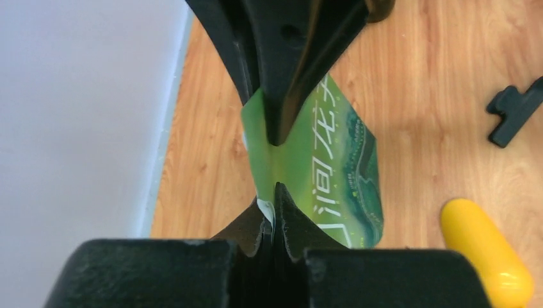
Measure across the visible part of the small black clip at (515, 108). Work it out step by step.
Actual size ≈ 4.5 cm
Edges: (497, 94), (528, 118)
Size in pixels = sqrt((528 - 497)^2 + (118 - 94)^2) = 39 px
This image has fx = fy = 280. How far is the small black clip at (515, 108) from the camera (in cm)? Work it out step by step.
Distance = focal length * actual size / size in pixels = 280 * 4.5 / 39 = 32.3 cm
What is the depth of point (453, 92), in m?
0.375
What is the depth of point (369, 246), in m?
0.252
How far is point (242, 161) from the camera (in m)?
0.459
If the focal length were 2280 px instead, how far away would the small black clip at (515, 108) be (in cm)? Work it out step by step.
Distance = focal length * actual size / size in pixels = 2280 * 4.5 / 39 = 263.1 cm
